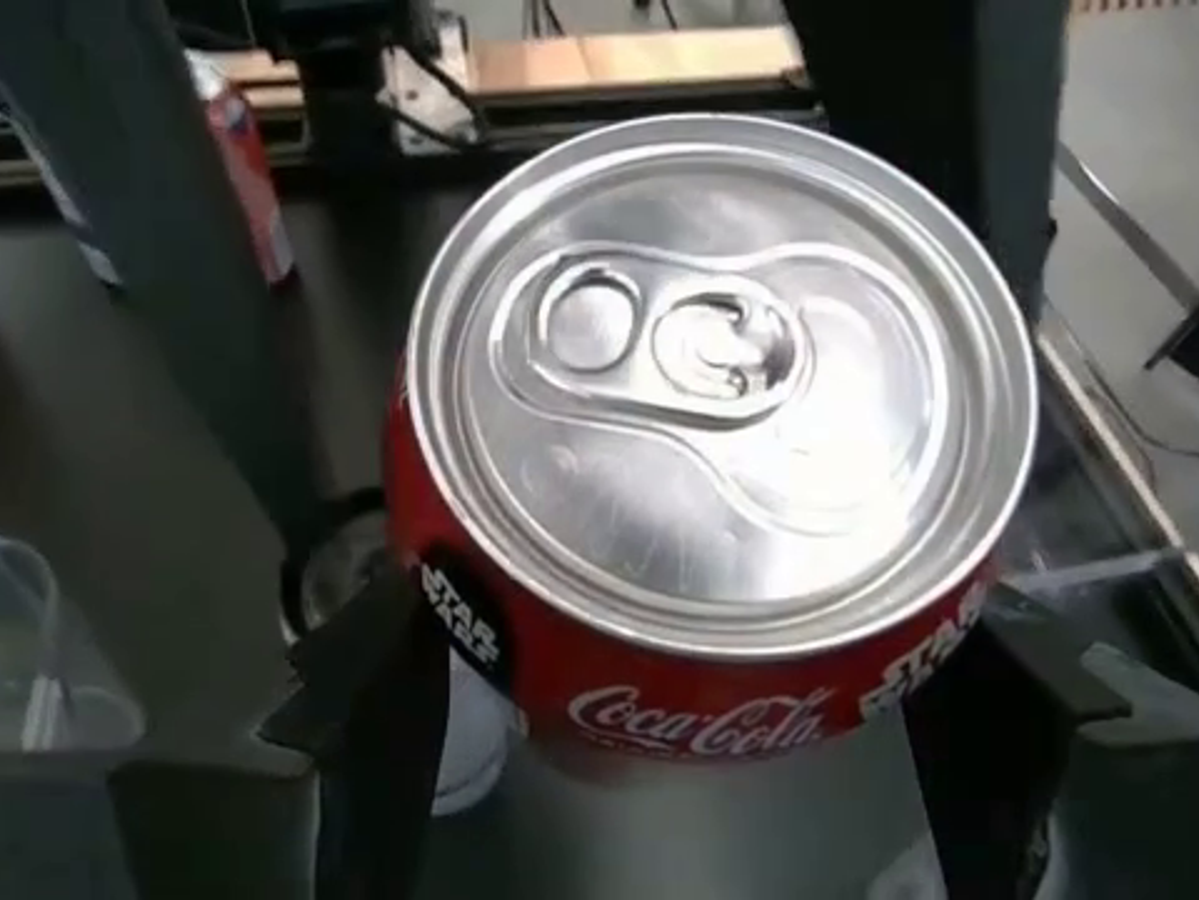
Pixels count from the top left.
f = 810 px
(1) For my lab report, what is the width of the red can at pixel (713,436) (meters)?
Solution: ~0.057 m
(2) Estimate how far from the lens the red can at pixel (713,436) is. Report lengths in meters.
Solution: ~0.069 m
